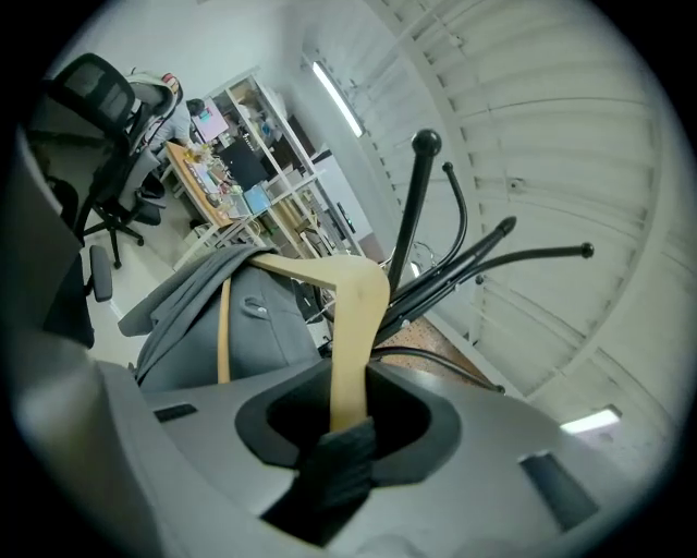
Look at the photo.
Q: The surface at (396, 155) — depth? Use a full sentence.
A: The estimated depth of the surface at (396, 155) from the camera is 192 cm.
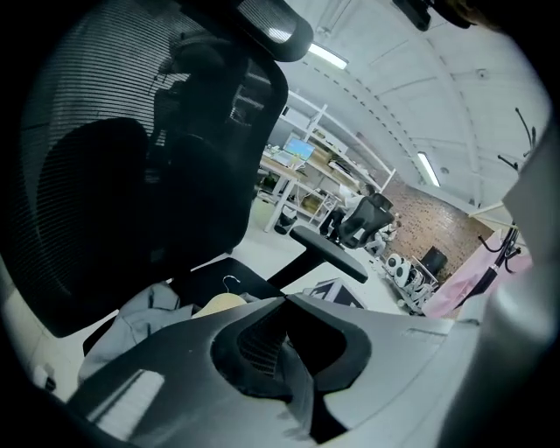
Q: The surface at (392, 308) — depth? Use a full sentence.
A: The estimated depth of the surface at (392, 308) from the camera is 144 cm.
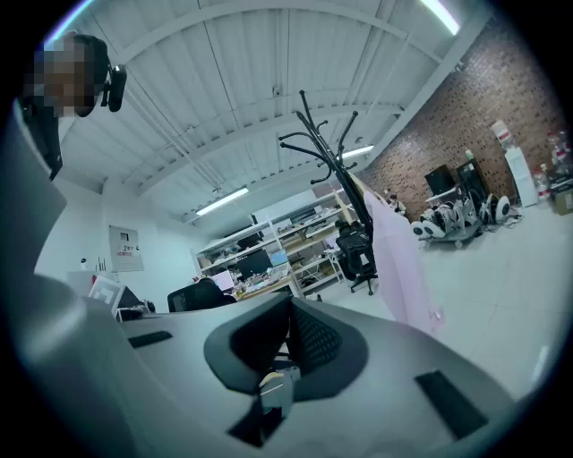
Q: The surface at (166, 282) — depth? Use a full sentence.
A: The estimated depth of the surface at (166, 282) from the camera is 171 cm.
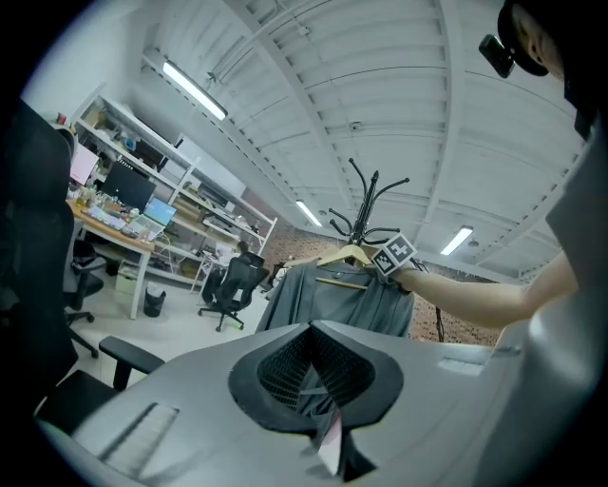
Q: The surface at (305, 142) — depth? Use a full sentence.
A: The estimated depth of the surface at (305, 142) from the camera is 193 cm.
